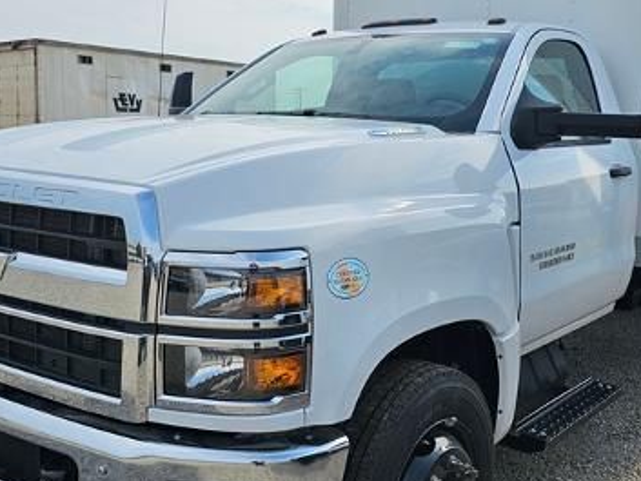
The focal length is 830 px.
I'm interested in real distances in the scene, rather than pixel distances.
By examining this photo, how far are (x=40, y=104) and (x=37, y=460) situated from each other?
17.7 meters

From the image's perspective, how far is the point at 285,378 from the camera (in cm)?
213

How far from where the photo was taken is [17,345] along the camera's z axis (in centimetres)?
245

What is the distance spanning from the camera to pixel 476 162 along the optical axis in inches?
115

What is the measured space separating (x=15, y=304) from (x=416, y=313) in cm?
115

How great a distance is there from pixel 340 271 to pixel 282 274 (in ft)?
0.64

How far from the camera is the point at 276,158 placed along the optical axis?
234 centimetres

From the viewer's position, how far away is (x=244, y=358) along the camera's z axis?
6.89 ft

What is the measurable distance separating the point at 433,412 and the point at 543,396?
1.31m

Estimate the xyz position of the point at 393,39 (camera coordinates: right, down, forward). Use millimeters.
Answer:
(343, -950, 3846)

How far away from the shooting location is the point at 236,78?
4298 millimetres

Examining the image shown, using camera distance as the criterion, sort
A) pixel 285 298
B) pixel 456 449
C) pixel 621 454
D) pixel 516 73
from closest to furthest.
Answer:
pixel 285 298
pixel 456 449
pixel 516 73
pixel 621 454

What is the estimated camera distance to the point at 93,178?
2.25 meters

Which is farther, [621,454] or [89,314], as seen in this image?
[621,454]

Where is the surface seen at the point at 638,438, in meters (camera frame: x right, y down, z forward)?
(1.67, 1.04, 4.30)

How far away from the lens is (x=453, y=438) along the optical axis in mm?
2683

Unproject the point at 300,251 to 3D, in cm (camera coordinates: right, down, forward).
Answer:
(-5, 3, 213)

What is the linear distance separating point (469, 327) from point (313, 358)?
2.97 ft

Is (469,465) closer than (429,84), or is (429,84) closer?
(469,465)

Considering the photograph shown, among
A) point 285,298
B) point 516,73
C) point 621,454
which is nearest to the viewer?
point 285,298

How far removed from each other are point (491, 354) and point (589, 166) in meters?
1.13

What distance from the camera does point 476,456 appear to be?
277cm

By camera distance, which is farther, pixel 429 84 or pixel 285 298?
pixel 429 84
